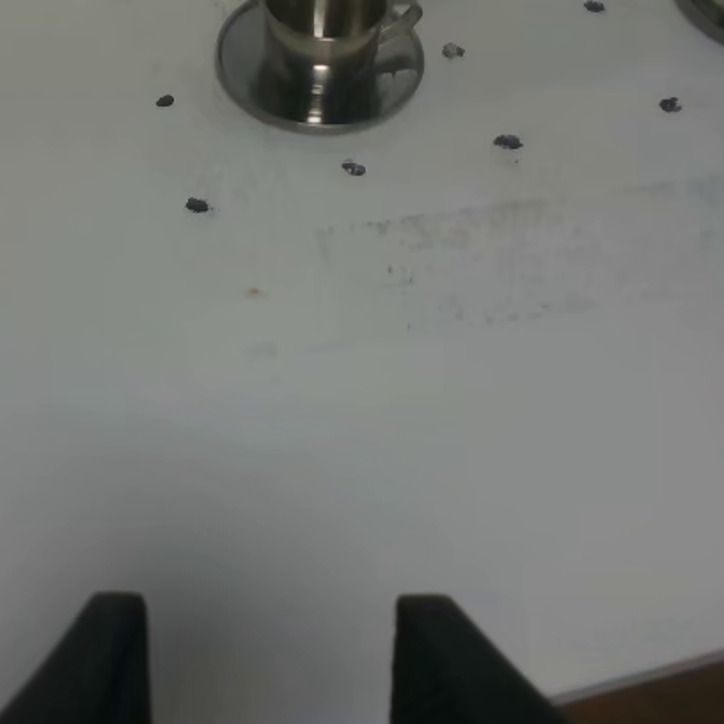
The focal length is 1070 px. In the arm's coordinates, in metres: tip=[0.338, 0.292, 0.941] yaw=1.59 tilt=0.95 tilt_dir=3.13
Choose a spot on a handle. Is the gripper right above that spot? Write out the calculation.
Handle: pixel (400, 25)
Spot straight below the gripper: below the picture
Gap right in the picture ≈ 0.075 m
Gap up in the picture ≈ 0.339 m
Picture right, in the arm's axes = (cos(yaw), sin(yaw)) = (cos(1.59), sin(1.59)) = (-0.019, 1.000)
Picture up, in the arm's axes = (-sin(yaw), cos(yaw)) = (-1.000, -0.019)
Move = gap right × picture right + gap up × picture up = 0.075 × (-0.019, 1.000) + 0.339 × (-1.000, -0.019) = (-0.340, 0.069) m
New position = tip + move = (0.338, 0.292) + (-0.340, 0.069) = (-0.002, 0.361) m
Distance to move = √((-0.340)² + 0.069²) = 0.347 m
Lined up (within 0.02 m)? 0.347 ≥ 0.02, so no
